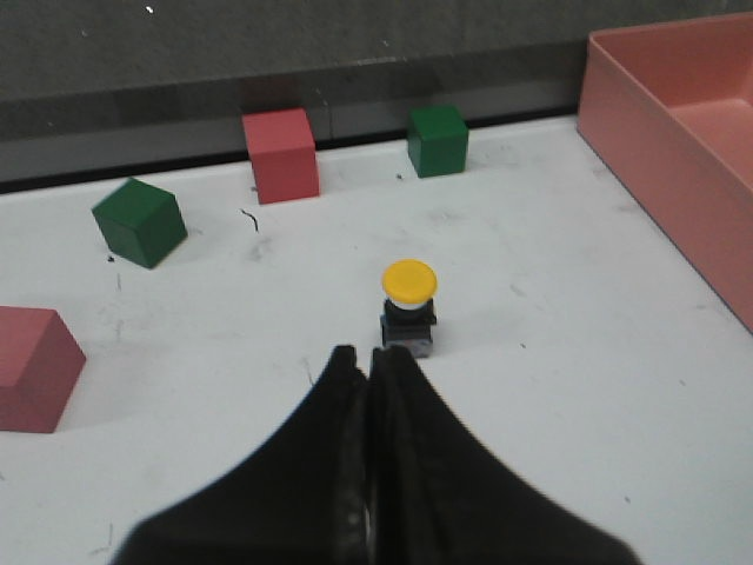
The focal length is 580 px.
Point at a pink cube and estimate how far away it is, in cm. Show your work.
Location: (42, 359)
Endpoints: (42, 310), (42, 432)
Apparent size = 432 − 310 = 122 px
Actual size ≈ 8.2 cm
Depth = focal length × actual size ÷ apparent size = 580 × 8.2 ÷ 122 = 39.0 cm
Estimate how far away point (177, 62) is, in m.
0.544
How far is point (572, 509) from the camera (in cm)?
36.3
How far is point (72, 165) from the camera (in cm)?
56.7
